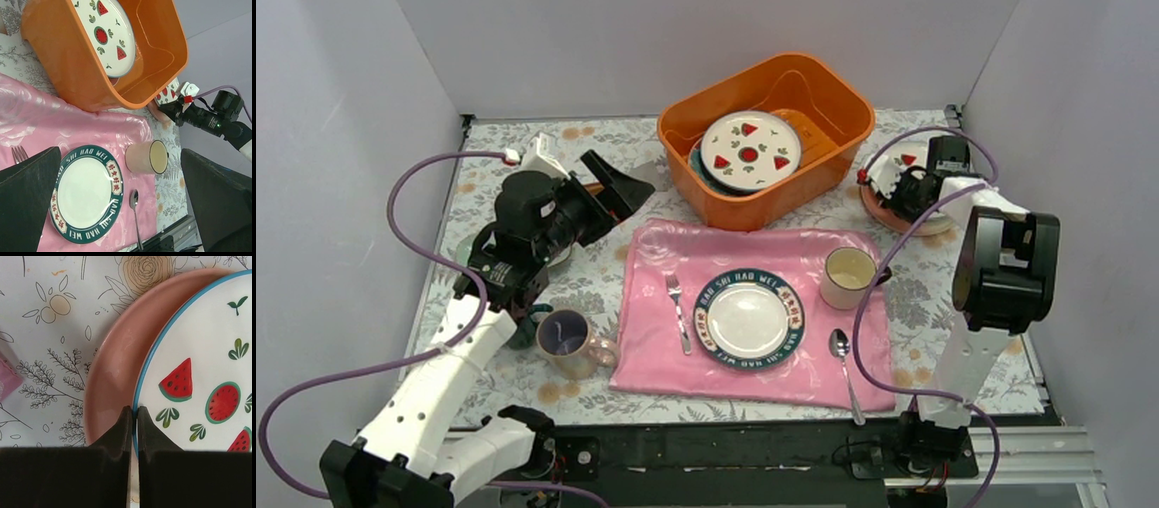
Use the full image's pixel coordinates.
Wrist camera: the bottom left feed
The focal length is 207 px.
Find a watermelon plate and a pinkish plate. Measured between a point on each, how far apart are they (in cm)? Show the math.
Watermelon plate: pixel (221, 371), depth ≈ 17.6 cm
Pinkish plate: pixel (114, 376), depth ≈ 15.1 cm
Difference across the image ≈ 8.9 cm
Depth difference = 17.6 − 15.1 = 2.5 cm
Distance = √(difference across the image² + depth difference²) = √(8.9² + 2.5²) = 9.2 cm
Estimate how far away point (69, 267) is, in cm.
12.5
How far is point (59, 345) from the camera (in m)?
0.137
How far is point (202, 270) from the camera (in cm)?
14.8
